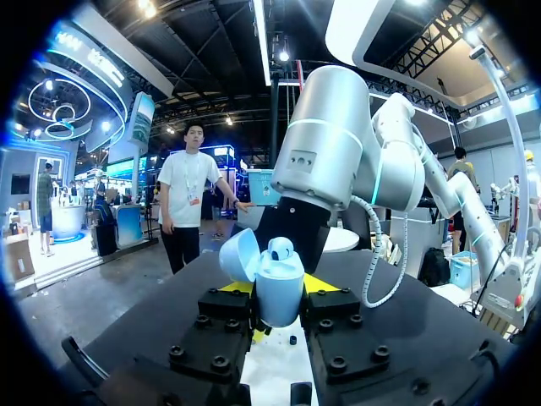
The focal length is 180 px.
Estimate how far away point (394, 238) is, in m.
1.831
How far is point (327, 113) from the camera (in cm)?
16.9
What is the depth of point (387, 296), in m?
0.297
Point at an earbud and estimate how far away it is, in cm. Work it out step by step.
Position in the image: (281, 247)
Edge pixels: (268, 252), (292, 244)
Span in the image = sqrt((292 - 268)**2 + (252 - 244)**2) = 25 px
Real span ~ 1.4 cm
Depth = focal length * real span / span in the image = 180 * 1.4 / 25 = 10.1 cm
